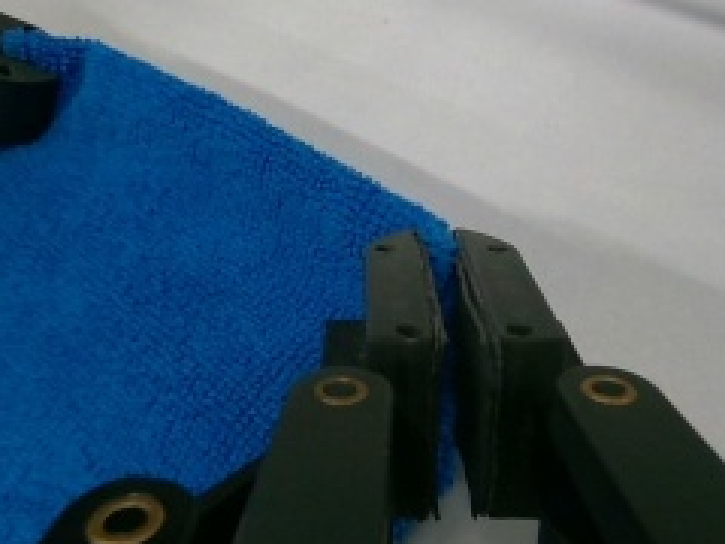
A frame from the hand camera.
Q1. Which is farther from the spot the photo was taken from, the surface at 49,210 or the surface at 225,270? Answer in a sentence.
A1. I'd go with the surface at 49,210.

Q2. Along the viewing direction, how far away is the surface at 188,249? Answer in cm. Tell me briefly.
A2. 13.6 cm from the camera.

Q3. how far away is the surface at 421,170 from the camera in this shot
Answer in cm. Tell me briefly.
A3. 14.0 cm.

